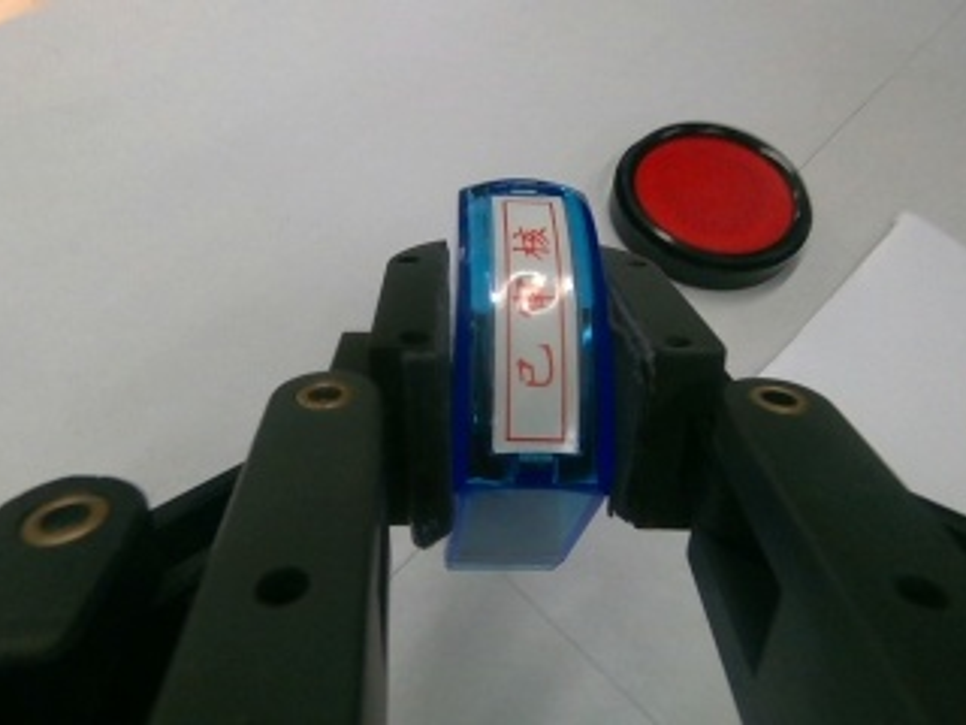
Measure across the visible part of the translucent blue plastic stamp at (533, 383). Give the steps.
True span: about 6.9 cm
Edge pixels: (528, 565), (540, 182)
Span in pixels = sqrt((540 - 528)^2 + (565 - 182)^2) = 383 px
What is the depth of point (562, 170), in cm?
24.7
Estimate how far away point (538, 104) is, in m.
0.266
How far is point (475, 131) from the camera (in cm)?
25.7
